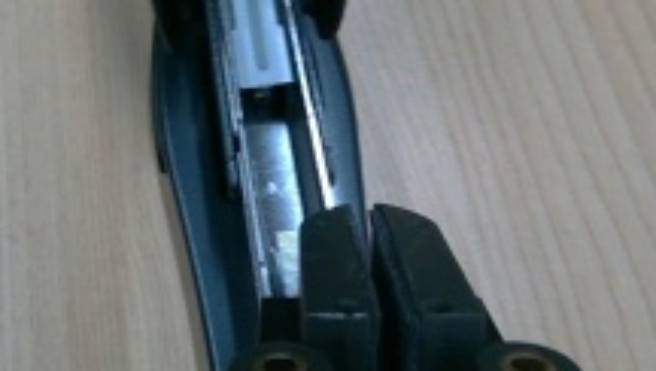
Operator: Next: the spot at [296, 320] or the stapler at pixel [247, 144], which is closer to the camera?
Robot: The spot at [296, 320].
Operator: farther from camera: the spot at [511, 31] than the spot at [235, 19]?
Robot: Yes.
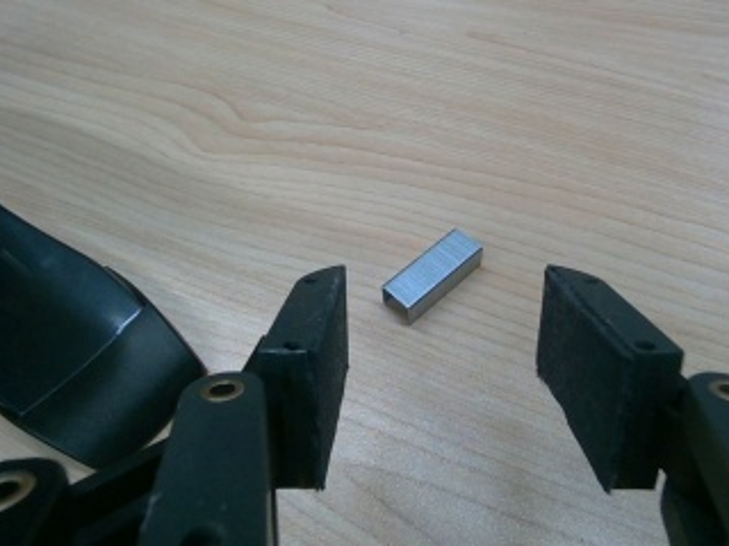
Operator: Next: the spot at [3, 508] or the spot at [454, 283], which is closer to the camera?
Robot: The spot at [3, 508].
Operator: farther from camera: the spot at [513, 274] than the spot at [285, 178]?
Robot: No.
